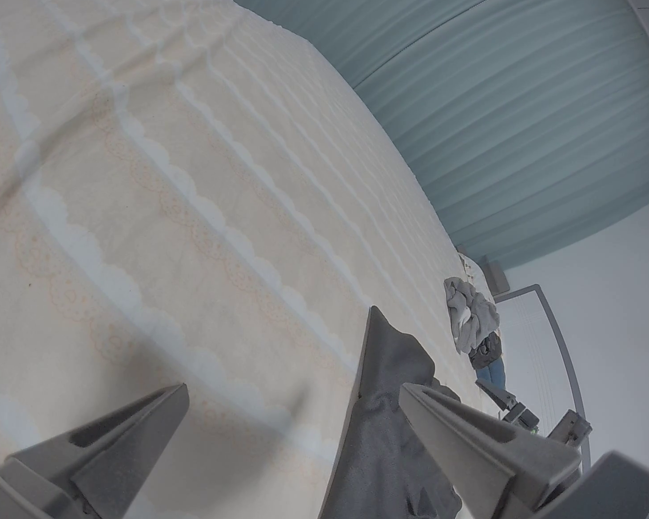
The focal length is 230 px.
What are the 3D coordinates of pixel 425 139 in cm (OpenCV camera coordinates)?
(65.9, -77.0, 136.1)

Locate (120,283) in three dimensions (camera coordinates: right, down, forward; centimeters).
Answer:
(-9.7, 1.0, 8.4)

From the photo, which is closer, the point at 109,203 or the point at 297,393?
the point at 109,203

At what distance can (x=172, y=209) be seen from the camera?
0.122m

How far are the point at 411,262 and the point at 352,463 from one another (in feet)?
1.213

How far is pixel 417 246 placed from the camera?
1.782 feet

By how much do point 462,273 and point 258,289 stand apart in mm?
1282

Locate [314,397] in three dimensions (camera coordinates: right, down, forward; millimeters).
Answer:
(-5, 98, 148)

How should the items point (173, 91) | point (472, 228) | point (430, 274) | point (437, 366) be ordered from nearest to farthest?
point (173, 91) < point (437, 366) < point (430, 274) < point (472, 228)

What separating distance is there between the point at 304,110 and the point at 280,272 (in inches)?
12.63

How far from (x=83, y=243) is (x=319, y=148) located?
0.315m

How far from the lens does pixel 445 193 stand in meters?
1.513

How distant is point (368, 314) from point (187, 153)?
0.751ft

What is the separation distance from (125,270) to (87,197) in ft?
0.155

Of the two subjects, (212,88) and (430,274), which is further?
(430,274)

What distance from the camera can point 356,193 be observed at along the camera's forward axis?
360 mm

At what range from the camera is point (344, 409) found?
0.165m

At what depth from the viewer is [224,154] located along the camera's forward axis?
176 mm

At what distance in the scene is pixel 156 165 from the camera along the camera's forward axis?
0.401ft

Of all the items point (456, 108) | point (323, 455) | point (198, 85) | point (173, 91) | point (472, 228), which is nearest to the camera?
point (323, 455)

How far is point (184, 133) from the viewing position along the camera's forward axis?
0.150 metres

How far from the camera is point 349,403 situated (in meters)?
0.171

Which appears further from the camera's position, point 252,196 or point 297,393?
point 252,196
